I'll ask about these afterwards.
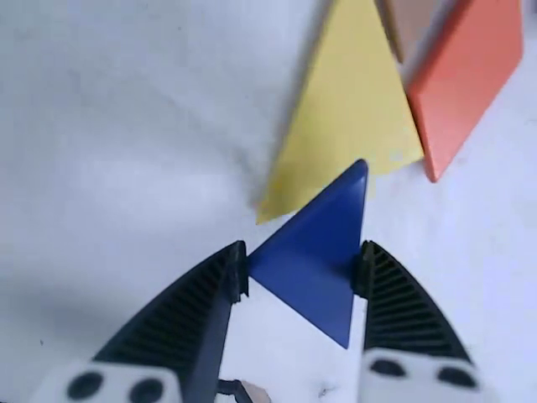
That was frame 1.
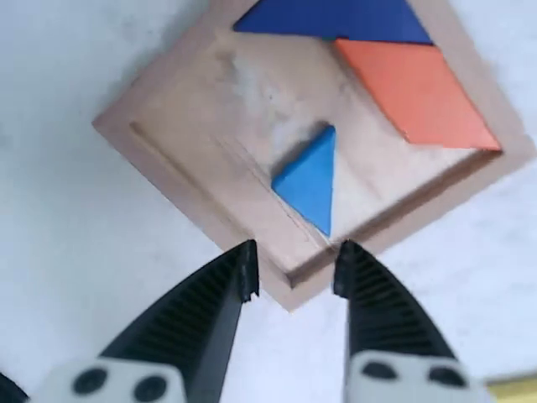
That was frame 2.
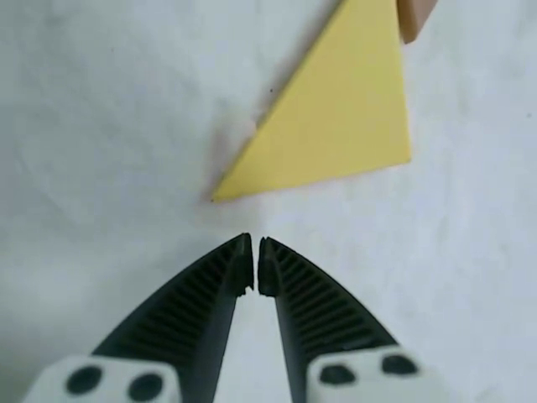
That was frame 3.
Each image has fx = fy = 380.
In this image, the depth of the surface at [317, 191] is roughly 14.9 centimeters.
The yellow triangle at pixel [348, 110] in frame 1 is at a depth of 13.4 centimeters.
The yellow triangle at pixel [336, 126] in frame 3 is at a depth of 14.1 centimeters.
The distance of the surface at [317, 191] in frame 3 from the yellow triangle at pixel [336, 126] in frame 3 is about 2.6 centimeters.
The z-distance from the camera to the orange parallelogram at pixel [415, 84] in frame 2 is 15.0 centimeters.
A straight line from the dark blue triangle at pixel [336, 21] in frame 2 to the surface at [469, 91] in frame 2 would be 6.0 centimeters long.
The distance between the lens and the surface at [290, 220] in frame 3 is 15.0 centimeters.
